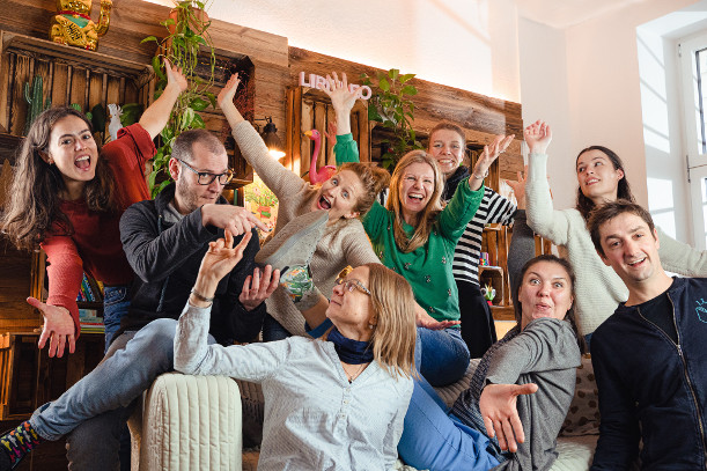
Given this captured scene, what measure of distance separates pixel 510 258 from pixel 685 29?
4.28 meters

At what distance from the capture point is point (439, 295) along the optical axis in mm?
2561

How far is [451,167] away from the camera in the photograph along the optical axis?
3092 millimetres

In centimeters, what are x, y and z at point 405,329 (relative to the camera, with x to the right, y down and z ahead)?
(15, 27, 188)

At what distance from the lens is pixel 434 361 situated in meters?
2.23

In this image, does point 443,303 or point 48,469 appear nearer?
point 443,303

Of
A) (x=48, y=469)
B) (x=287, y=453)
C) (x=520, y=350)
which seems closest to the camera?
(x=287, y=453)

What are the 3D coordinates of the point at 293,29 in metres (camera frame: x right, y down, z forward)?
(-0.43, -1.46, 4.70)

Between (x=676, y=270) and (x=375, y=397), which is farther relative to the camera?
(x=676, y=270)

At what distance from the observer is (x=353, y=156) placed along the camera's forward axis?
3.01m

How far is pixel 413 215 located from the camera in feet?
8.95

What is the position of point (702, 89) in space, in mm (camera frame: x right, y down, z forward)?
(3048, -1272, 5785)

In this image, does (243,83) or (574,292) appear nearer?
(574,292)

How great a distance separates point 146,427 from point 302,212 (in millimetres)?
1088

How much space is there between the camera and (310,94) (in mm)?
4426

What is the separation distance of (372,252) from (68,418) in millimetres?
1140

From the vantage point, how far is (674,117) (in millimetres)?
5820

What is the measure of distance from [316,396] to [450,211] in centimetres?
113

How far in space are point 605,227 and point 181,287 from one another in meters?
1.35

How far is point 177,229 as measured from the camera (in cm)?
185

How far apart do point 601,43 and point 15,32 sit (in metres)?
4.81

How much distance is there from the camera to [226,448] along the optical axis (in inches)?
65.3

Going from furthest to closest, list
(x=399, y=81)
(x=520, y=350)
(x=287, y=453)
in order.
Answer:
(x=399, y=81)
(x=520, y=350)
(x=287, y=453)
